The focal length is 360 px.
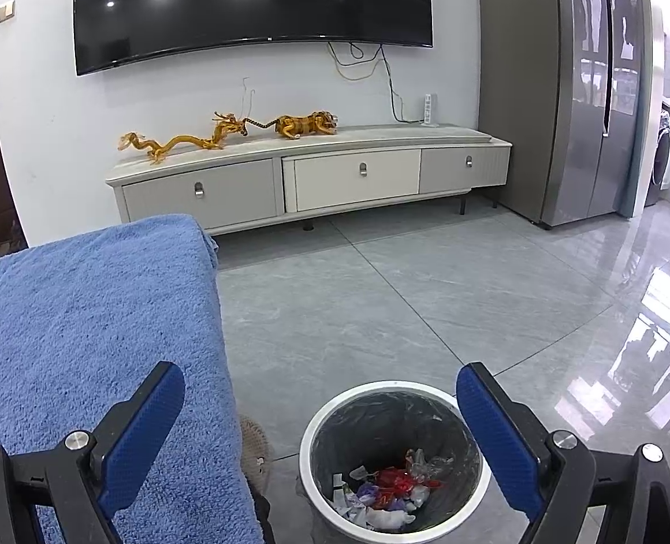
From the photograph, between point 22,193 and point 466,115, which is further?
point 466,115

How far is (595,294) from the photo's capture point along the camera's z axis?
1113 millimetres

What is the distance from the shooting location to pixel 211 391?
24.4 cm

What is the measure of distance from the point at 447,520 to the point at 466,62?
2.00m

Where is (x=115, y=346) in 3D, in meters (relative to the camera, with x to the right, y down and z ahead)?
(-0.197, 0.068, 0.272)

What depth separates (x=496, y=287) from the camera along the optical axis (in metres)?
1.17

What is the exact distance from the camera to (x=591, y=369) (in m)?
0.81

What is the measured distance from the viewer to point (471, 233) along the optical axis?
1.52 m

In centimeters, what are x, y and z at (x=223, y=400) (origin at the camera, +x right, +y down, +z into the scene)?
(-8.2, 9.6, 24.4)

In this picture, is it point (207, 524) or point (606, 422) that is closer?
point (207, 524)

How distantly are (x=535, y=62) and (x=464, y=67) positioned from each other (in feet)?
1.42

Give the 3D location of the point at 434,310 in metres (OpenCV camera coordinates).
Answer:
(0.308, 0.121, 1.070)

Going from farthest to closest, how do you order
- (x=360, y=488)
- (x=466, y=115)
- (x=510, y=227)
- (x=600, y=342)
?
(x=466, y=115)
(x=510, y=227)
(x=600, y=342)
(x=360, y=488)

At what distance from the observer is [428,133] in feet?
4.93

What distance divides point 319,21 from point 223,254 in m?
1.06

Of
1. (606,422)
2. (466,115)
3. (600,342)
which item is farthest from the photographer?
(466,115)

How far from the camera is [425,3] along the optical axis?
1.28 metres

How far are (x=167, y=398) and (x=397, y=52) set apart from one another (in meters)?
1.77

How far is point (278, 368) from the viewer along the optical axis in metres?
0.88

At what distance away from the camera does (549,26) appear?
110.6 cm

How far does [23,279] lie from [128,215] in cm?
81.6

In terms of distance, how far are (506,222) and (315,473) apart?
159.8 centimetres

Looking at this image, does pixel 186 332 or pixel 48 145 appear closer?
pixel 186 332
